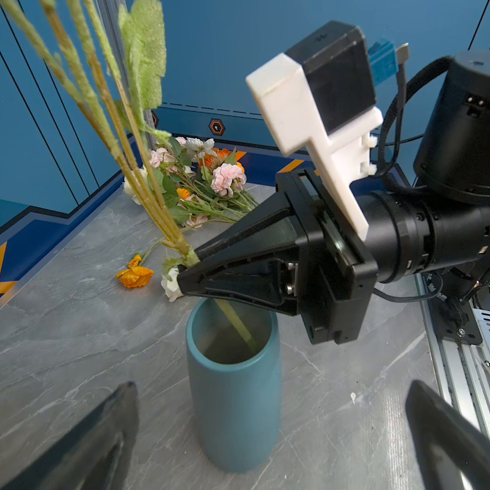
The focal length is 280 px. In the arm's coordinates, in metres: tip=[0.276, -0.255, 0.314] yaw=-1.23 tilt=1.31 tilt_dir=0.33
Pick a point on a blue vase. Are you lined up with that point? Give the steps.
Blue vase: pixel (232, 376)
Going straight down, the gripper lands: below the picture
Offset right in the picture ≈ -0.025 m
Offset up in the picture ≈ 0.047 m
Picture right, in the arm's axes = (cos(yaw), sin(yaw)) = (cos(-1.23), sin(-1.23)) = (0.334, -0.942)
Picture up, in the arm's axes = (-sin(yaw), cos(yaw)) = (0.942, 0.334)
Move = offset right × picture right + offset up × picture up = -0.025 × (0.334, -0.942) + 0.047 × (0.942, 0.334) = (0.036, 0.039) m
New position = tip + move = (0.276, -0.255) + (0.036, 0.039) = (0.312, -0.216) m
Distance to move = √(0.036² + 0.039²) = 0.053 m
Lined up (within 0.02 m)? 0.053 ≥ 0.02, so no
